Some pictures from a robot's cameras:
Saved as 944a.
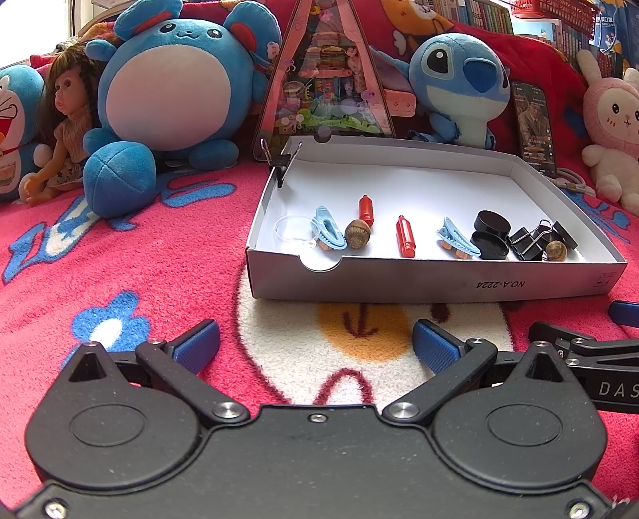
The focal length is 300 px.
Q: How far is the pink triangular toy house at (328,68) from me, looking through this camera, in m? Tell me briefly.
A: 0.299 metres or so.
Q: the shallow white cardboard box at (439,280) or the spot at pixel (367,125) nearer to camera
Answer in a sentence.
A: That's the shallow white cardboard box at (439,280).
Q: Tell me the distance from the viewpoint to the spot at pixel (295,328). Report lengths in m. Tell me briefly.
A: Looks like 0.152 metres.
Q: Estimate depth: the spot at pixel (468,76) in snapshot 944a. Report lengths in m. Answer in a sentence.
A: It's roughly 0.270 metres from the lens.
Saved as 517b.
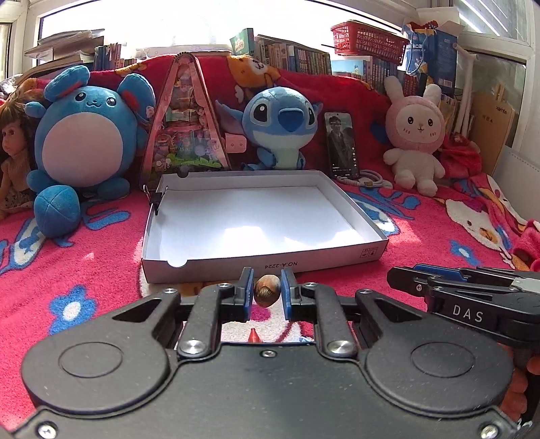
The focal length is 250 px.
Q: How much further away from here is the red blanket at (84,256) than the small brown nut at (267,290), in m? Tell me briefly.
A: Approximately 0.108 metres.
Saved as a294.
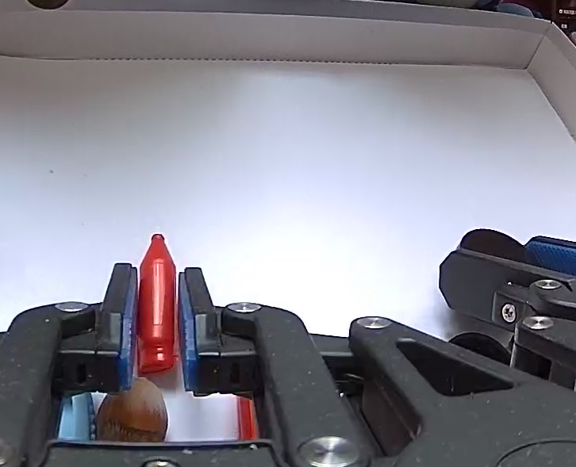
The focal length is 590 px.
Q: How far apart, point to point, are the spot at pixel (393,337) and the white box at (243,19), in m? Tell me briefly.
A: Just about 0.183 metres.
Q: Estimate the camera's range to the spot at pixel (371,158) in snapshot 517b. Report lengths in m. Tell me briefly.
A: 0.596 metres from the camera.
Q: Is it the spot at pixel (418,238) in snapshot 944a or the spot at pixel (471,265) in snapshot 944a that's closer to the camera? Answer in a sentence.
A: The spot at pixel (471,265) in snapshot 944a is closest.
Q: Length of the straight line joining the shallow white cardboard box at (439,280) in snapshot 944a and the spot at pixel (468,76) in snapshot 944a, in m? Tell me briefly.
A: Roughly 0.273 metres.
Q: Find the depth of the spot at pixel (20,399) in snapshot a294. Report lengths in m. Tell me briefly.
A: Approximately 0.069 metres.
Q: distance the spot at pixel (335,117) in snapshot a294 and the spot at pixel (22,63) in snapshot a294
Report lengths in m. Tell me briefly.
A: Straight line: 0.134 metres.
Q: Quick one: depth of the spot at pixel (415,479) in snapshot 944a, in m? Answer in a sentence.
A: I'd estimate 0.039 metres.
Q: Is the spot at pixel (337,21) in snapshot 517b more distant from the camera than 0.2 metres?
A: yes
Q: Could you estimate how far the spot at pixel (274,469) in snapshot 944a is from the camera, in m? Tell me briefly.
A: Somewhere near 0.042 metres.
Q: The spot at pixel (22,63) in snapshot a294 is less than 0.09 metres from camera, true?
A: no
